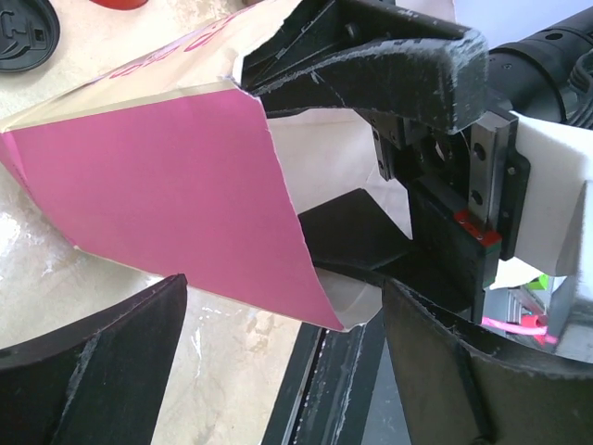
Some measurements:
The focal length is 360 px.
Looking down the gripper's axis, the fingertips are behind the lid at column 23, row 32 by twenty-five centimetres.
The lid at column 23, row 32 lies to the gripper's left.
